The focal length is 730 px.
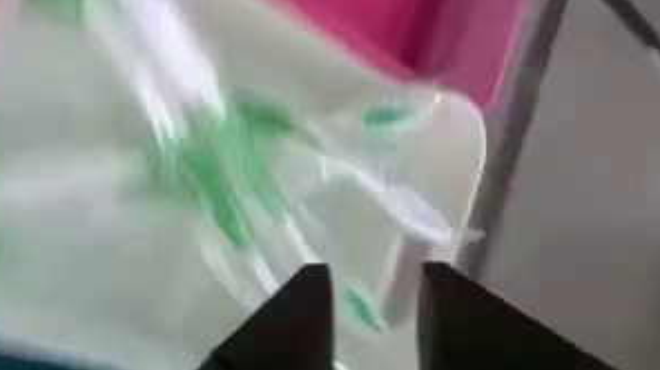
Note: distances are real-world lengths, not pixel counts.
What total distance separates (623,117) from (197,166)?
6.878 ft

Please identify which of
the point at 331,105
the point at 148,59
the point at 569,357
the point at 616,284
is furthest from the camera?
the point at 616,284

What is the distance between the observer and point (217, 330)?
0.274 meters

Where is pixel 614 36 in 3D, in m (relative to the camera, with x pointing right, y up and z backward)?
(0.811, 0.424, -2.081)

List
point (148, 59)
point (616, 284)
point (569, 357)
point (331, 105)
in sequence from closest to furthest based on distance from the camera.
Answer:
point (569, 357) < point (148, 59) < point (331, 105) < point (616, 284)

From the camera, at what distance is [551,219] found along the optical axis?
1947 millimetres

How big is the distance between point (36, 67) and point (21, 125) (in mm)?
20

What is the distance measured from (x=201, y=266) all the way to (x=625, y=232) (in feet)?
6.999

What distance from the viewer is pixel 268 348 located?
7.7 centimetres

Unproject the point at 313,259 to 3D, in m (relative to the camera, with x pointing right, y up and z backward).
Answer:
(-0.007, -0.029, -0.284)

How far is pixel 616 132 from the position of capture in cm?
211.8

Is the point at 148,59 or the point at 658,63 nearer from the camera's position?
the point at 148,59

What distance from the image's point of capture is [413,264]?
0.308m

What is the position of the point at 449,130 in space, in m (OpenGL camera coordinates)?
(0.050, 0.023, -0.306)

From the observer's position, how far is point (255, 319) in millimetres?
85

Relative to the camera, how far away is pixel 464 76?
1.128 ft

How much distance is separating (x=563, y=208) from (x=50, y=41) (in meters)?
1.887

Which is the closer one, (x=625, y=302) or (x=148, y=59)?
(x=148, y=59)

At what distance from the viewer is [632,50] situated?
84.39 inches

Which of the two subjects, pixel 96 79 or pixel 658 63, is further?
pixel 658 63

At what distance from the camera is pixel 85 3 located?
235 mm

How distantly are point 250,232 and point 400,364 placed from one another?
8.3cm
